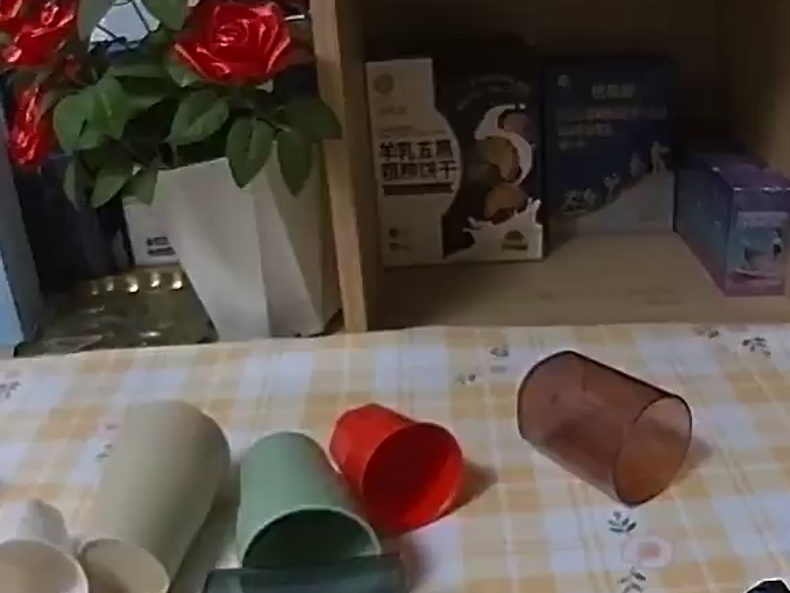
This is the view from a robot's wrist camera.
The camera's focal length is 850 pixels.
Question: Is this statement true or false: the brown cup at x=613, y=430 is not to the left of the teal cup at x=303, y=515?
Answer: true

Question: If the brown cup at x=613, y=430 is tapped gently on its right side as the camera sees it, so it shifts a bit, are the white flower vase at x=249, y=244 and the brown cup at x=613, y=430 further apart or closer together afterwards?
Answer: closer together

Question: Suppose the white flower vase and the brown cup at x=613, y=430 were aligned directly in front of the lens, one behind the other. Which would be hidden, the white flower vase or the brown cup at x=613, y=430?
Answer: the white flower vase

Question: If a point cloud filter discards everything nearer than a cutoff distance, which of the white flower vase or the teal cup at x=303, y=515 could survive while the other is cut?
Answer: the white flower vase

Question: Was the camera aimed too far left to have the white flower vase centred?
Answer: no

